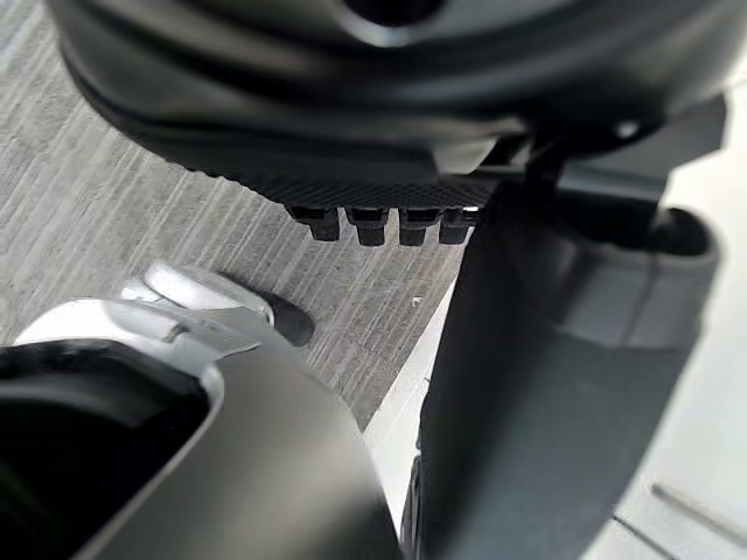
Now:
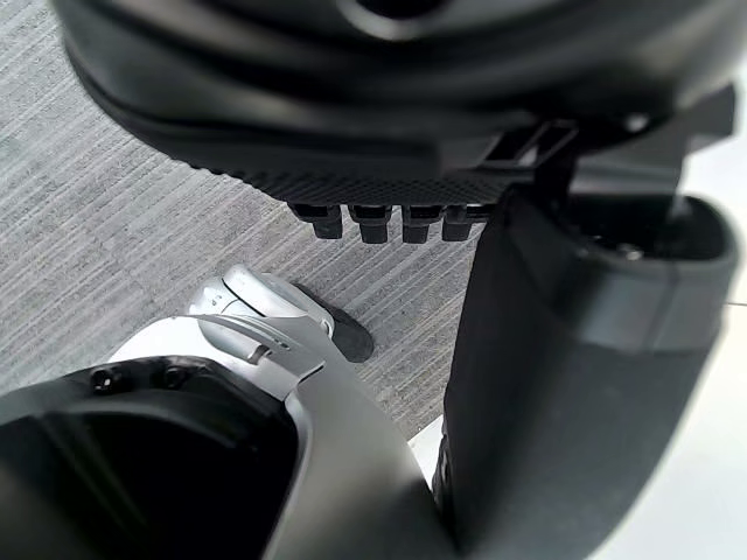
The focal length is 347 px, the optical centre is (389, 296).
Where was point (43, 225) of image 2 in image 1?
out of view
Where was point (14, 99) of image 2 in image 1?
out of view
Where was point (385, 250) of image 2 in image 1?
hidden
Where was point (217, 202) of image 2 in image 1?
[96, 221]
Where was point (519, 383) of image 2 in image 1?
on the gripper
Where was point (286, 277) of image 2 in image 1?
[203, 273]
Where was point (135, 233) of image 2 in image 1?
[22, 285]
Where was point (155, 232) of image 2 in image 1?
[42, 276]
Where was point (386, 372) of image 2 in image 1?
[344, 331]
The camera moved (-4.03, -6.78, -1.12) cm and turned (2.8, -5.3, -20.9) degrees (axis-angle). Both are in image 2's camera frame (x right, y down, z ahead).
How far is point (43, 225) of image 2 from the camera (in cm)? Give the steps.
Same point in image 1: out of view, so can't triangulate
Depth by eye ≈ 51.4 cm
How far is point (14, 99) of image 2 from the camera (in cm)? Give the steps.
Same point in image 1: out of view, so can't triangulate
Depth by eye ≈ 48.5 cm
